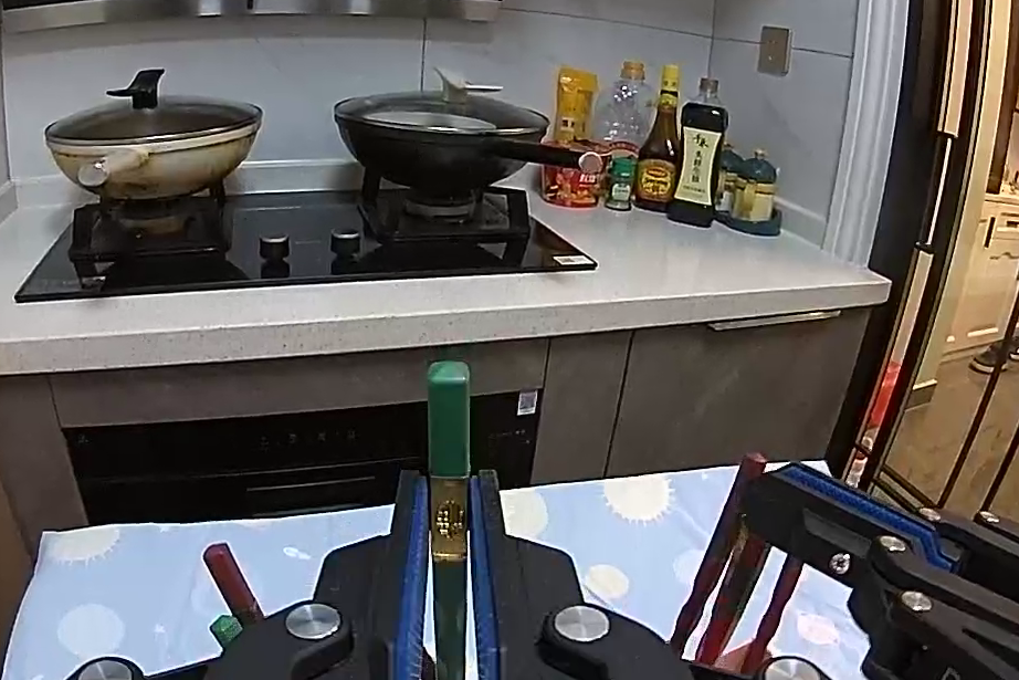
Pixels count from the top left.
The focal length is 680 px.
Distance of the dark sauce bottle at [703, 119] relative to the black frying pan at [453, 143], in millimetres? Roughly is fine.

507

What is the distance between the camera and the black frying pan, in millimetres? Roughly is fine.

898

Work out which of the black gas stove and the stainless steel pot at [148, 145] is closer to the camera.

stainless steel pot

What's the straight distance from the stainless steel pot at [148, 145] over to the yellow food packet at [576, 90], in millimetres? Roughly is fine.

841

